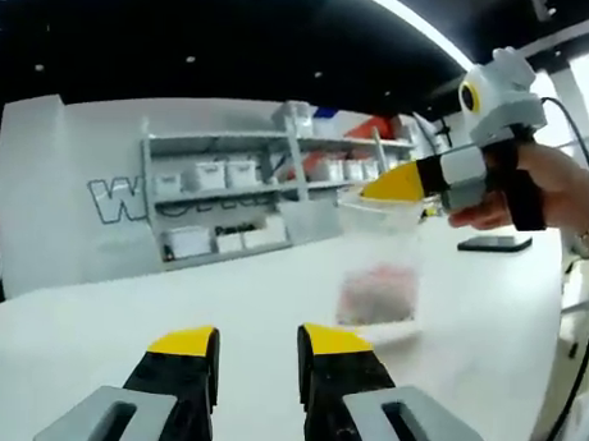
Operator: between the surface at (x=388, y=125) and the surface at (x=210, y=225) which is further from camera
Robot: the surface at (x=388, y=125)
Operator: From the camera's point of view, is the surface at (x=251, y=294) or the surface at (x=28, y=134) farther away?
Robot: the surface at (x=28, y=134)
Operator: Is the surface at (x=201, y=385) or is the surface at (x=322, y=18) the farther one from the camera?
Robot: the surface at (x=322, y=18)
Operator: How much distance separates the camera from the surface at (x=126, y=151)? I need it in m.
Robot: 2.42 meters
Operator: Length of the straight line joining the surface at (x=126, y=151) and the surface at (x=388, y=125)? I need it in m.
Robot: 4.26 meters
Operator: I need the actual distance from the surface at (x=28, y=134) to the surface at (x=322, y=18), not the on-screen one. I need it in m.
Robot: 3.27 meters
